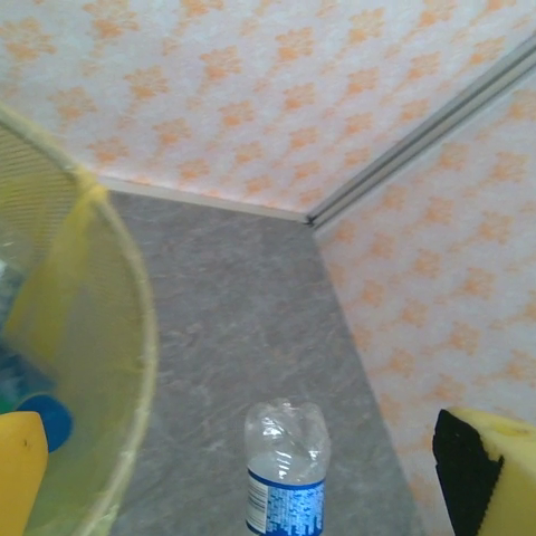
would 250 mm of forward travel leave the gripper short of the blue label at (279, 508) nope
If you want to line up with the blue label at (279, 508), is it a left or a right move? right
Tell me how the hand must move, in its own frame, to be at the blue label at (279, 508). right by 30 mm, down by 209 mm, forward by 131 mm
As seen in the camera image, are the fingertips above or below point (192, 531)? above
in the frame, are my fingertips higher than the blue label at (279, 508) yep
